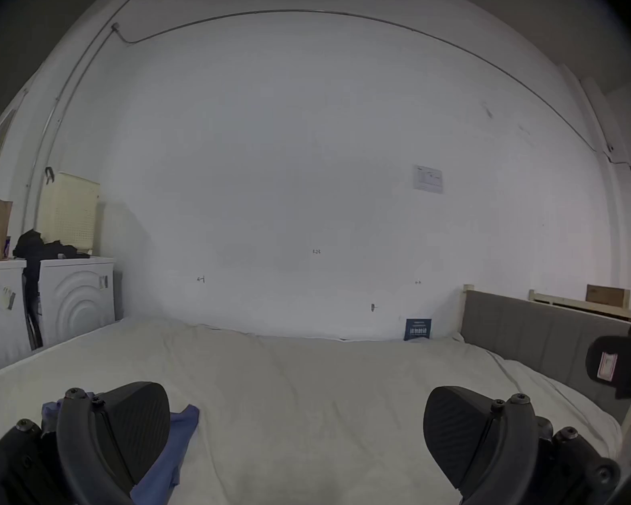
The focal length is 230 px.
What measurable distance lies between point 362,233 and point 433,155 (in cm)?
73.8

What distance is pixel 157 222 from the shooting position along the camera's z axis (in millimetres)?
1165

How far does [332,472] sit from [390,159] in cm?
143.5

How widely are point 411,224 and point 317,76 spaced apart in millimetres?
1149

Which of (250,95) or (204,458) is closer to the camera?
(204,458)

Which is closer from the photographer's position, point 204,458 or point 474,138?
point 204,458

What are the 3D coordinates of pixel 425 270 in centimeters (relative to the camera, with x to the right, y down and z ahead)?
(65.1, 9.4, 125.0)

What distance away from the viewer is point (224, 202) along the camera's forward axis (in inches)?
47.06

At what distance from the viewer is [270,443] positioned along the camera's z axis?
359 mm

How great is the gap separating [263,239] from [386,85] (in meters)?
1.349

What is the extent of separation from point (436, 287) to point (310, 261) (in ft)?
2.552

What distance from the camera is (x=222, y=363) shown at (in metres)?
0.702

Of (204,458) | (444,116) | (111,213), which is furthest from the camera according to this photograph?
(444,116)

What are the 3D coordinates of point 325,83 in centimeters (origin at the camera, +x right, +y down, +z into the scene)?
(8.2, -111.7, 125.6)

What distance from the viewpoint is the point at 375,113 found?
1.270 m

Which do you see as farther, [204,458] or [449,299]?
[449,299]

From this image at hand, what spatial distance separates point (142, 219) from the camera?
3.806 feet

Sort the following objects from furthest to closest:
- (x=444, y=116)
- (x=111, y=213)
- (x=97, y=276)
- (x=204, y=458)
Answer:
(x=444, y=116) → (x=111, y=213) → (x=97, y=276) → (x=204, y=458)

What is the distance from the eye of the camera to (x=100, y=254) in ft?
3.699

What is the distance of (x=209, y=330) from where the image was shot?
1020 mm

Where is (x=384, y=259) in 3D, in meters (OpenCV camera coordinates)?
(0.386, 0.033, 1.237)

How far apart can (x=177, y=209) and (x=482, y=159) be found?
6.861 ft

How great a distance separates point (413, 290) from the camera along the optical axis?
1239 millimetres
